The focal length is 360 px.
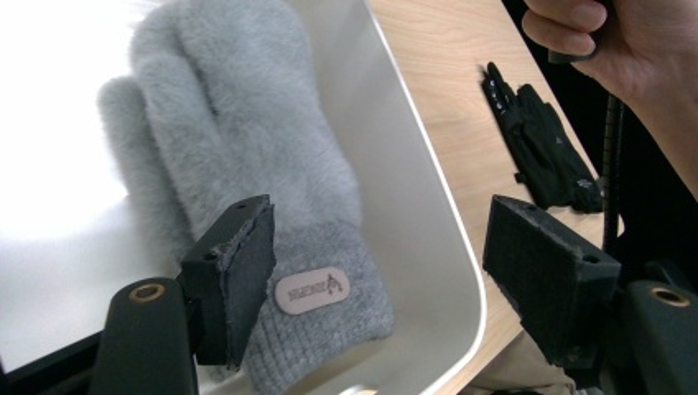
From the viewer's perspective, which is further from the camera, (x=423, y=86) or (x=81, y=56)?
(x=423, y=86)

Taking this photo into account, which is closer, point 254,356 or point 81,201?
point 254,356

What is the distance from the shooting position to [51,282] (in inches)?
6.26

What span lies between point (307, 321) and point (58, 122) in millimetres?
164

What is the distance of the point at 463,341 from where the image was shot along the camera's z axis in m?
0.17

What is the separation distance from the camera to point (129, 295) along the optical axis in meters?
0.06

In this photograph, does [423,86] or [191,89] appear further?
[423,86]

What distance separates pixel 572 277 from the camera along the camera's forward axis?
0.223ft

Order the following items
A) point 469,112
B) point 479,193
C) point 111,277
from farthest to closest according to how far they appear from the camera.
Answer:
point 469,112, point 479,193, point 111,277

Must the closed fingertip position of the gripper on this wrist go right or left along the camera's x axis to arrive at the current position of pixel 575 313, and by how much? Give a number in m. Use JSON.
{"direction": "right", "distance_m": 0.033}

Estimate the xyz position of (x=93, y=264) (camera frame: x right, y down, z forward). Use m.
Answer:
(-0.122, 0.032, 0.169)

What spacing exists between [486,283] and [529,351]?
208 mm

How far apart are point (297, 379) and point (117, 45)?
0.714 feet

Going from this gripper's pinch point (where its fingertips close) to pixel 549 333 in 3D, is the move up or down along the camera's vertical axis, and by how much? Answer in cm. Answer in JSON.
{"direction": "down", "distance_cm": 2.2}

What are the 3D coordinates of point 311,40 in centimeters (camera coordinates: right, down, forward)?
(-2.5, -10.9, 24.7)

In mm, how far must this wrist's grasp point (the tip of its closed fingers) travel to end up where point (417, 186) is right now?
93

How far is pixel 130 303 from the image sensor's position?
62 mm

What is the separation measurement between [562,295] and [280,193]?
0.420 ft

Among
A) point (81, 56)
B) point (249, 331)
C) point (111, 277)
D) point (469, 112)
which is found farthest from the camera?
point (469, 112)

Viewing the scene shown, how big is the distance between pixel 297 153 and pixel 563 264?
13.7cm

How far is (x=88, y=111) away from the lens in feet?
0.63

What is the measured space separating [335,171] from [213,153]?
2.41 inches

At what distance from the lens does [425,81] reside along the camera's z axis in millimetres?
407

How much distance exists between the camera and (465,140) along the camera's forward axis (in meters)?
0.41

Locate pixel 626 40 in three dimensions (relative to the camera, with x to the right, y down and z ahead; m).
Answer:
(0.162, -0.091, 0.205)

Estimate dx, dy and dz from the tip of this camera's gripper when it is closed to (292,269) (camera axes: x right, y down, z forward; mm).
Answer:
(-36, 26, 49)

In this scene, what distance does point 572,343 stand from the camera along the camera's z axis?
7.0cm
